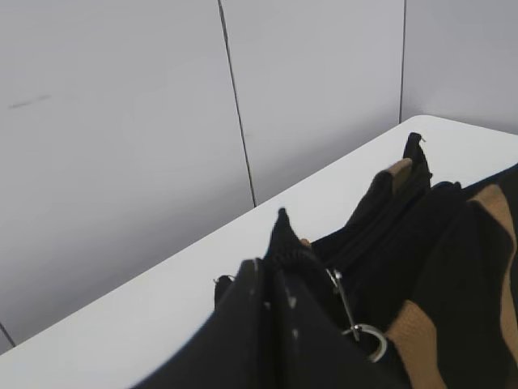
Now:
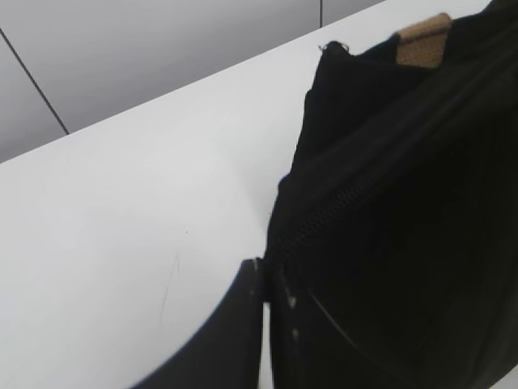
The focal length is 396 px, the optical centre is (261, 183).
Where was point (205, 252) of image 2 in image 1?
out of view
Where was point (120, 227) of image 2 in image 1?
out of view
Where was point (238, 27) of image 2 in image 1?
[176, 219]
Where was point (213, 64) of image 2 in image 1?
[156, 253]
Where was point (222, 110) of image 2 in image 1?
[162, 302]
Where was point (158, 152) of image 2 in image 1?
[99, 357]
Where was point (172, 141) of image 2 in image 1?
[113, 342]
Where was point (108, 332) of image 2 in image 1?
out of view
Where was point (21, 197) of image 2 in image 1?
out of view
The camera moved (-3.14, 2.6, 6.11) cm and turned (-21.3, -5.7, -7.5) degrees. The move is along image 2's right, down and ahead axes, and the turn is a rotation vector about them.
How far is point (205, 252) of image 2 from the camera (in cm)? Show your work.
Same point in image 1: out of view, so can't triangulate
Depth ~ 32.5 cm
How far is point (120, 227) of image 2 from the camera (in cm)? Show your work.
Same point in image 1: out of view, so can't triangulate
Depth ~ 35.2 cm
